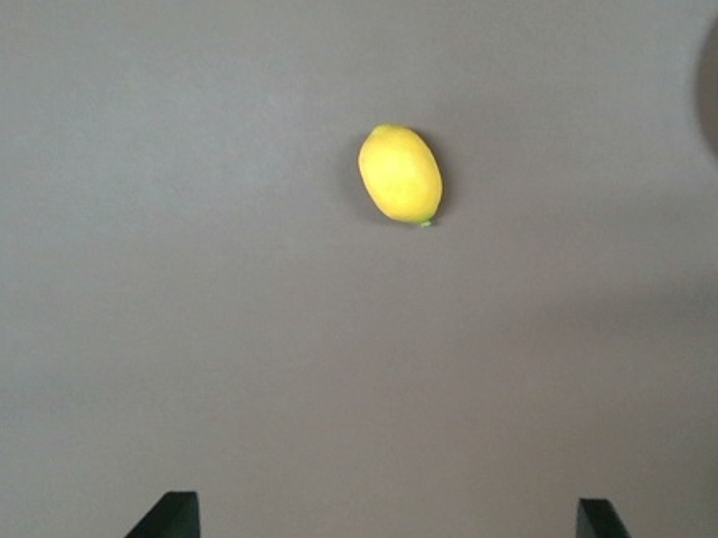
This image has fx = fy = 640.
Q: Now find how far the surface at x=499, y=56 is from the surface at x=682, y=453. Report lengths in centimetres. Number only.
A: 41.4
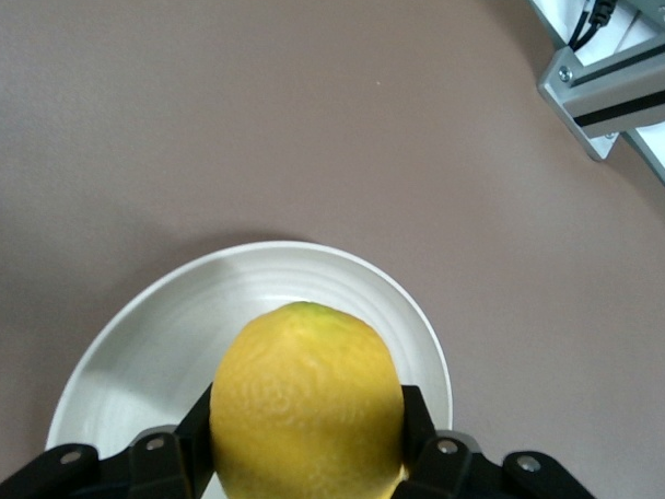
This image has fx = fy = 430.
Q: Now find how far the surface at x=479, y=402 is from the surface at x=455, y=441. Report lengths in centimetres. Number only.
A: 18.4
